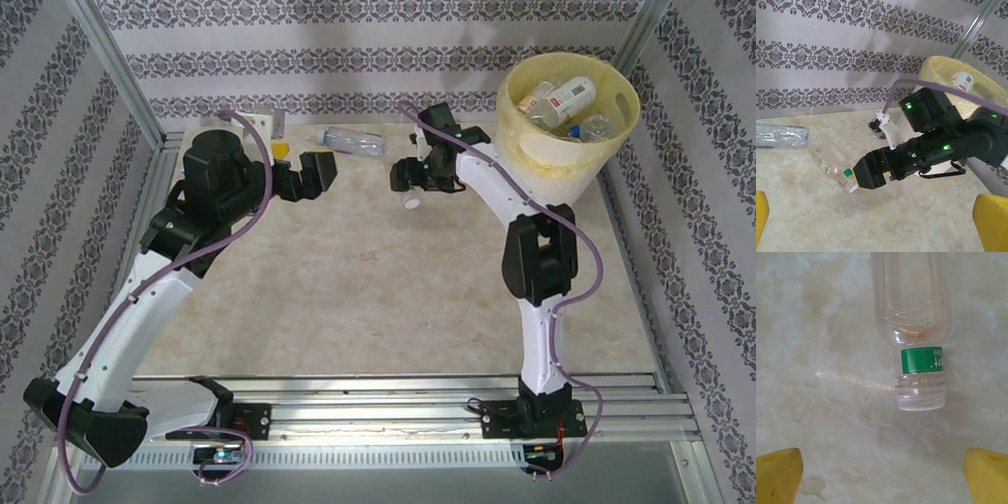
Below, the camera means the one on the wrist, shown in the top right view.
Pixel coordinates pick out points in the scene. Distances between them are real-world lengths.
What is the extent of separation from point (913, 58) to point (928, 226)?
0.537 m

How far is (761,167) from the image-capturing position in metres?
0.477

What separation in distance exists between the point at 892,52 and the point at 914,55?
0.103m

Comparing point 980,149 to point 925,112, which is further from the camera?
point 925,112

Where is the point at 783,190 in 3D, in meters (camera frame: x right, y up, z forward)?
(-0.230, -0.149, 0.462)

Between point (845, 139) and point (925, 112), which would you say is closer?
point (925, 112)

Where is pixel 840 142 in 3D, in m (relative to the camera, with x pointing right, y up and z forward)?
(-0.128, -0.053, 0.634)

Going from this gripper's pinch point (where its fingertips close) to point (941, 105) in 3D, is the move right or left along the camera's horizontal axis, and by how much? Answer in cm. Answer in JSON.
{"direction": "right", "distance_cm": 9.1}

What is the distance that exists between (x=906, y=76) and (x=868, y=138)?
28.1 centimetres

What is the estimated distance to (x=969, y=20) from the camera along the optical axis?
740mm

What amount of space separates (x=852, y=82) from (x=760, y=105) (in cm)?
28.2

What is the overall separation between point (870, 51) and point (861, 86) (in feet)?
0.418

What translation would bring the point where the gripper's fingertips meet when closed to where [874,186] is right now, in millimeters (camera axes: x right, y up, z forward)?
(-8, -71, 266)

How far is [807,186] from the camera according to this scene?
491 mm

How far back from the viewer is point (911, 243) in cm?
49.4

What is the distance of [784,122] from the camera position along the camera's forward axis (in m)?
0.605

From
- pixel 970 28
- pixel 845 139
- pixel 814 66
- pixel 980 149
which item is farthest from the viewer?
pixel 970 28

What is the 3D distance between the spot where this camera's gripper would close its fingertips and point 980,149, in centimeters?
22.6

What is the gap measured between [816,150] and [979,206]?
0.485 m

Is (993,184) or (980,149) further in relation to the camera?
(993,184)

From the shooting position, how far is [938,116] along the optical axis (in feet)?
1.002

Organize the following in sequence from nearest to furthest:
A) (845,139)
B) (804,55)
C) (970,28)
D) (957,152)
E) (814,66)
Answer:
(957,152) < (804,55) < (814,66) < (845,139) < (970,28)

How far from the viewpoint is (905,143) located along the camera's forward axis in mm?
367

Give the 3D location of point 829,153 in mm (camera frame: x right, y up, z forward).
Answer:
(-137, -71, 527)

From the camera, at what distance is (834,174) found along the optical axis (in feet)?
1.694

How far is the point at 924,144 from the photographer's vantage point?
338 mm

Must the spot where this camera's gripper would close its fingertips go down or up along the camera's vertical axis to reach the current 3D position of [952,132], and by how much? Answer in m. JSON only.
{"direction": "up", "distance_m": 0.026}
